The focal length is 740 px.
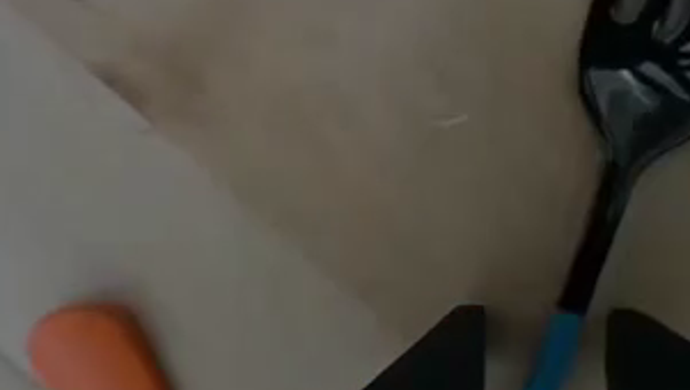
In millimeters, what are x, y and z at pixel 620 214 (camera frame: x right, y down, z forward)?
(39, 3, 100)

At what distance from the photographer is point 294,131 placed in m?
0.111

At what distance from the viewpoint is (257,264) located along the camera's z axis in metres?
0.116

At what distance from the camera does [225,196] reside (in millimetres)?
115

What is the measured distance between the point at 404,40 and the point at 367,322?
0.138 ft

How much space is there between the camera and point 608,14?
0.311 ft

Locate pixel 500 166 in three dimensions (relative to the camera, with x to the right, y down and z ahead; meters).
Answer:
(0.022, -0.004, 0.104)

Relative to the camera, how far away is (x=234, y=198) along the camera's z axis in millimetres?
115

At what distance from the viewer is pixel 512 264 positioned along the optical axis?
106 mm

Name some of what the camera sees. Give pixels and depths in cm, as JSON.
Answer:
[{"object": "dark-headed fork", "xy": [659, 53], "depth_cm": 9.4}]

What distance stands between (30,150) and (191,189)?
0.025 m

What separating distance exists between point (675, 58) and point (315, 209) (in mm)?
55

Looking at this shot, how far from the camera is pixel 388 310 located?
11.2 centimetres

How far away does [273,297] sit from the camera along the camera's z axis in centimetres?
11.6

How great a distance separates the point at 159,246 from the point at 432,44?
0.169 feet

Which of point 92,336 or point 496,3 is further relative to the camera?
point 92,336

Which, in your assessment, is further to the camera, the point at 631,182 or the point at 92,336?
the point at 92,336
